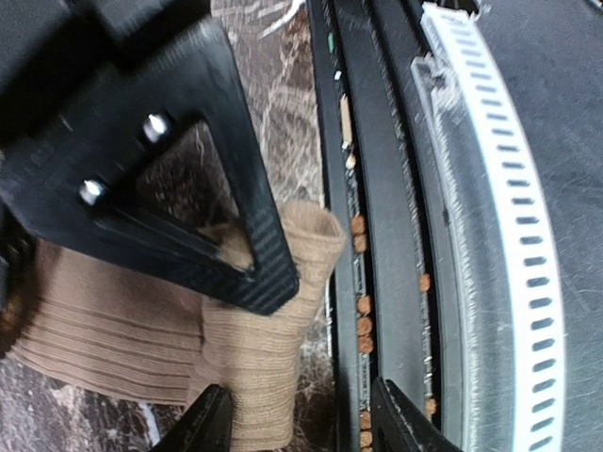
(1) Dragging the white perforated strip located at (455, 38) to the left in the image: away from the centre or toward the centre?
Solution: Toward the centre.
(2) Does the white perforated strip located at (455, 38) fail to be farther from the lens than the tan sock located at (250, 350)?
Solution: No.
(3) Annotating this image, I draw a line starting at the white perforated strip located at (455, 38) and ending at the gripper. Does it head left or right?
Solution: Left.
